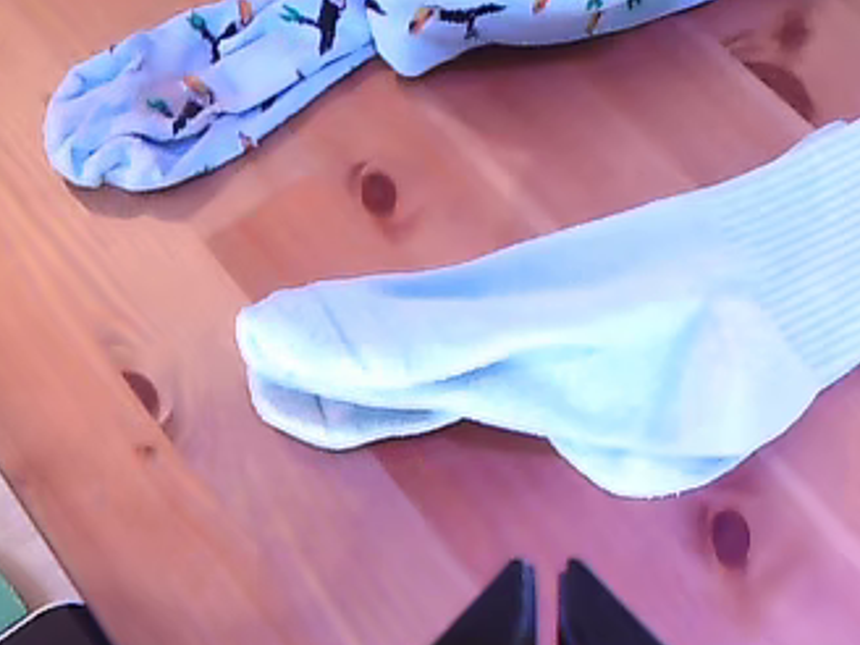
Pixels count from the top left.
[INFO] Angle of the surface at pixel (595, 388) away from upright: 54°
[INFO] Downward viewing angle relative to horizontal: 61°
